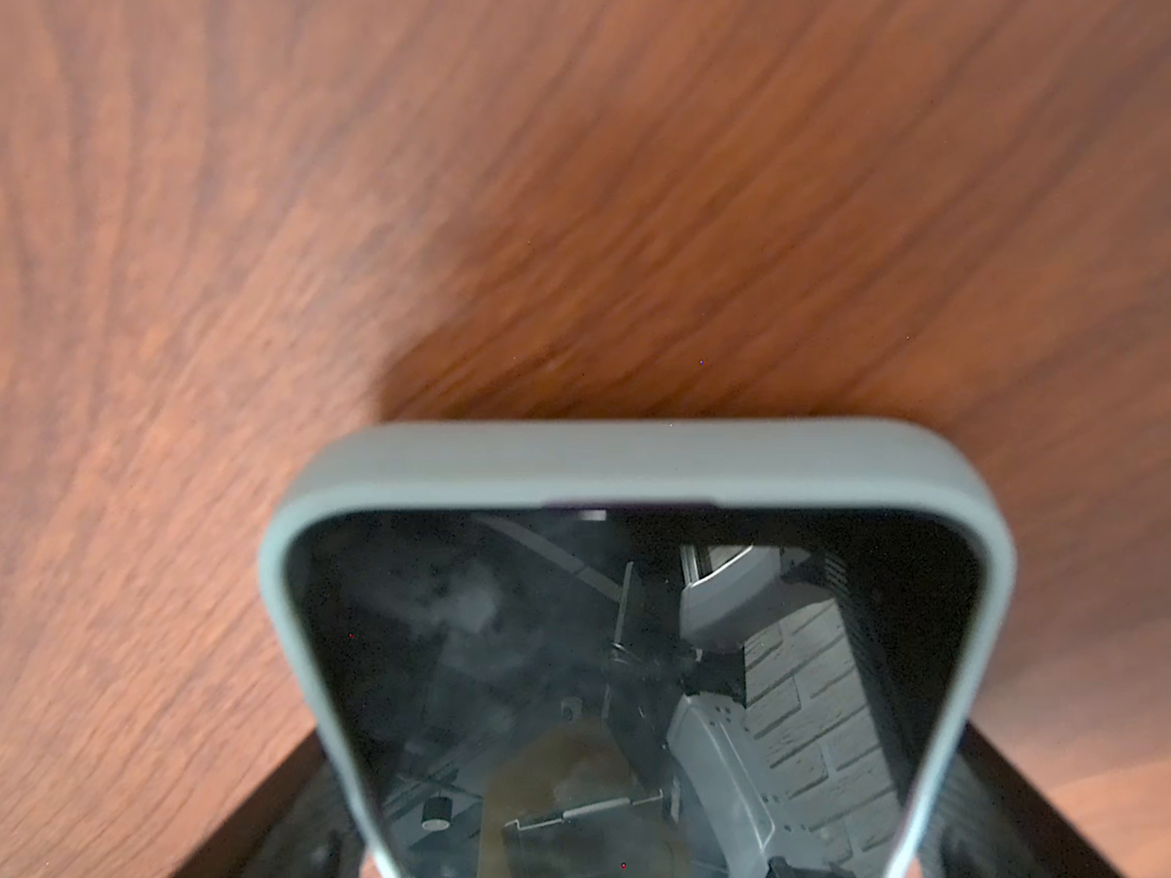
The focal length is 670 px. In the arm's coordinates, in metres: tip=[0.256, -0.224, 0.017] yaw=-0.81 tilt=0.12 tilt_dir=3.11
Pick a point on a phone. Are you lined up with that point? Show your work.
Phone: at (638, 643)
Where the gripper would land: (647, 721)
Offset right in the image ≈ 0.001 m
Offset up in the image ≈ 0.031 m
Image right, in the arm's axes = (cos(yaw), sin(yaw)) = (cos(-0.81), sin(-0.81)) = (0.689, -0.724)
Image up, in the arm's axes = (-sin(yaw), cos(yaw)) = (0.724, 0.689)
Move = offset right × image right + offset up × image up = 0.001 × (0.689, -0.724) + 0.031 × (0.724, 0.689) = (0.023, 0.021) m
Target = tip + move = (0.256, -0.224) + (0.023, 0.021) = (0.279, -0.203) m
Distance to move = √(0.023² + 0.021²) = 0.031 m
Lined up (within 0.02 m)? 0.031 ≥ 0.02, so no
